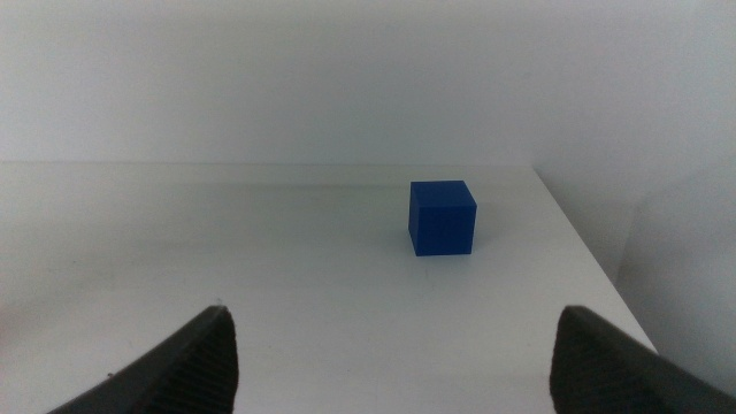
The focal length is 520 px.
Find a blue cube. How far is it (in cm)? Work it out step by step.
Position in the image: (443, 206)
Edges: (442, 181), (442, 254)
Size in the image = 254 - 181 = 73 px
True size ~ 6.9 cm
Depth = focal length * true size / size in the image = 520 * 6.9 / 73 = 49.2 cm
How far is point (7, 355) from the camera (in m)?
0.35
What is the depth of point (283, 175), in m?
0.62
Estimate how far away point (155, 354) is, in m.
0.09
